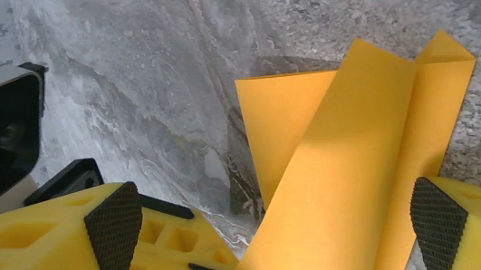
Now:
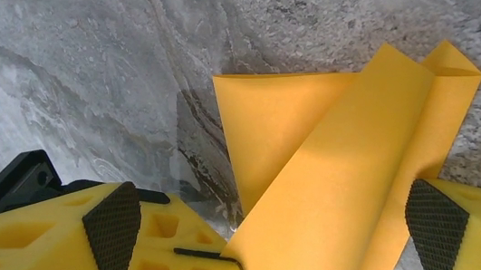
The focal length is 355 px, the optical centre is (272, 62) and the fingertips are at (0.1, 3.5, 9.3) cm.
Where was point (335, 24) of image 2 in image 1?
[344, 20]
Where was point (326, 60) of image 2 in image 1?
[337, 55]
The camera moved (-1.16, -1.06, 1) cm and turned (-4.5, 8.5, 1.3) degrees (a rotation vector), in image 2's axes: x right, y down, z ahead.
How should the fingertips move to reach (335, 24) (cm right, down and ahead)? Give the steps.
In image 1: (344, 20)
Lens distortion: small
With the camera's turn undone = (344, 20) rotated by (4.5, -8.5, -1.3) degrees = (290, -9)
Shift in x = 290 - 335 = -45 px
Pixels from centre = 290 - 272 = 18 px
Depth = (focal length · move right - pixels from centre · move ahead) / shift = (355 · (-1.16) - 18 · 1) / (-45) = (-411.8 - 18) / (-45) = -429.8 / (-45) = 9.6 cm
Right of the camera = (x - centre x) · depth / focal length = (335 - 272) · 9.6 / 355 = 1.7 cm
Down from the camera = (y - centre y) · depth / focal length = (24 - 62) · 9.6 / 355 = -1.0 cm
From the fingertips = (right, down, depth) - fingertips = (1.7, -1.0, 9.6) - (0.1, 3.5, 9.3) = (1.6, -4.5, 0.3) cm
Is that point where the fingertips would close? no
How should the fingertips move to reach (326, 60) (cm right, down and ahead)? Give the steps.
In image 1: (337, 55)
Lens distortion: small
With the camera's turn undone = (337, 55) rotated by (4.5, -8.5, -1.3) degrees = (283, 26)
Shift in x = 283 - 326 = -43 px
Pixels from centre = 283 - 272 = 11 px
Depth = (focal length · move right - pixels from centre · move ahead) / shift = (355 · (-1.16) - 11 · 1) / (-43) = (-411.8 - 11) / (-43) = -422.8 / (-43) = 9.8 cm
Right of the camera = (x - centre x) · depth / focal length = (326 - 272) · 9.8 / 355 = 1.5 cm
Down from the camera = (y - centre y) · depth / focal length = (60 - 62) · 9.8 / 355 = -0.1 cm
From the fingertips = (right, down, depth) - fingertips = (1.5, -0.1, 9.8) - (0.1, 3.5, 9.3) = (1.4, -3.6, 0.5) cm
Is that point where the fingertips would close? no
